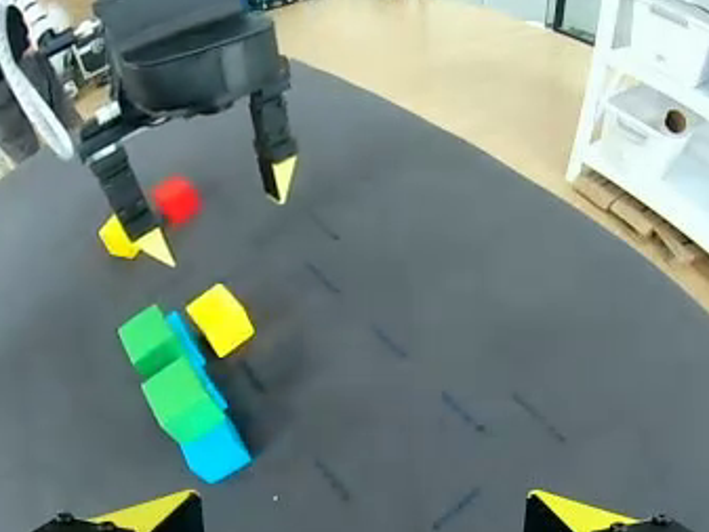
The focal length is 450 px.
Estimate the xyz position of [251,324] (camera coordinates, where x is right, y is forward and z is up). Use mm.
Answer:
(-73, 306, -40)

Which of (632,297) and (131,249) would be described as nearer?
(632,297)

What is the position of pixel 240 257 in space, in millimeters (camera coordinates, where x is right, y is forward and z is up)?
(-92, 353, 8)

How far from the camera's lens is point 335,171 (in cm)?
42.0

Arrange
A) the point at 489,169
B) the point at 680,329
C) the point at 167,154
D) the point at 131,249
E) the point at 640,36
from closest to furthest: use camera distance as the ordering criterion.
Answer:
1. the point at 680,329
2. the point at 131,249
3. the point at 489,169
4. the point at 167,154
5. the point at 640,36

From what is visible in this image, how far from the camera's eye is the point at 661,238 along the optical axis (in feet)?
4.189

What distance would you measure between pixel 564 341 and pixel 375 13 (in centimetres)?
360.4

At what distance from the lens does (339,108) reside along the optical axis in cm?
51.1

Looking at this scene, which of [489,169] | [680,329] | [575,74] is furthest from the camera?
[575,74]

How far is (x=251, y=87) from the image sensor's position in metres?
0.181

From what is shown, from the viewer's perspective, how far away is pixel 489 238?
341mm

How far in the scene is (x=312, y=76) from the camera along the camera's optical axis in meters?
0.586

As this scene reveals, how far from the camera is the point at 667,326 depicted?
0.270 metres

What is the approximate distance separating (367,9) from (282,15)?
727 millimetres

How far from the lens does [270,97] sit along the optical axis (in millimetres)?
269

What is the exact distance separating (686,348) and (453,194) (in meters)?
0.232

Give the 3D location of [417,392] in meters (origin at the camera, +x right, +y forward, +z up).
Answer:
(0.038, 0.259, -0.076)

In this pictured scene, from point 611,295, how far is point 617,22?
1.383m

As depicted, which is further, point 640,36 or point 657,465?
point 640,36

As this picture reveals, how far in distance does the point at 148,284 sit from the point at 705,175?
6.004 ft

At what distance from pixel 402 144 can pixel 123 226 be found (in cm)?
29.0

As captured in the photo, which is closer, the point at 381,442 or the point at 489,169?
the point at 381,442

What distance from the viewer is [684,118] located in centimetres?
98.9
